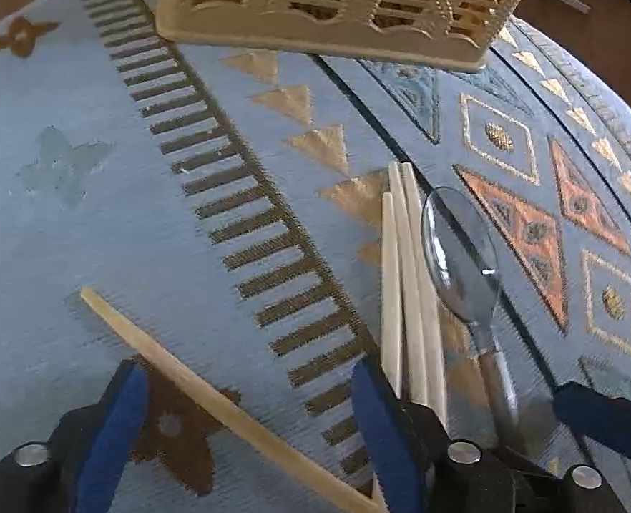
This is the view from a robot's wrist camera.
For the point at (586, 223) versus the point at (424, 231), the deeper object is the point at (586, 223).
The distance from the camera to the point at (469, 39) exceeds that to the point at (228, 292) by 7cm.
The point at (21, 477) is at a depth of 6cm.
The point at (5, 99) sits 15cm from the camera.
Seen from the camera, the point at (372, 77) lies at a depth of 21cm.
